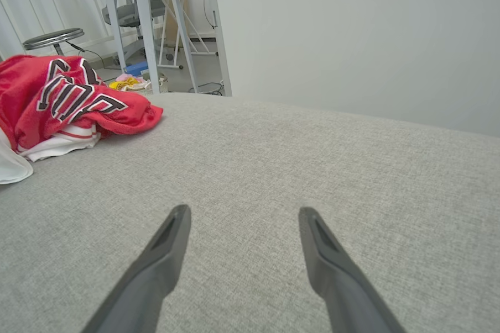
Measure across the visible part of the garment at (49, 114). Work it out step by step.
Real span ~ 12.4 cm
Edges: (24, 55), (66, 152)
Apparent span = sqrt((66 - 24)**2 + (152 - 55)**2) = 106 px
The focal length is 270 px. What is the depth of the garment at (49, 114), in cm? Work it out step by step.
Distance from the camera = focal length * real span / apparent span = 270 * 12.4 / 106 = 31.6 cm
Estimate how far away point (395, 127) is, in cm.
27.5
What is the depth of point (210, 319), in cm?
13.5
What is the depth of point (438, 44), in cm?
40.6
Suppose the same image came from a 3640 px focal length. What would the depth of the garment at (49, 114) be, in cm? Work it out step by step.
Distance from the camera = focal length * real span / apparent span = 3640 * 12.4 / 106 = 425.8 cm
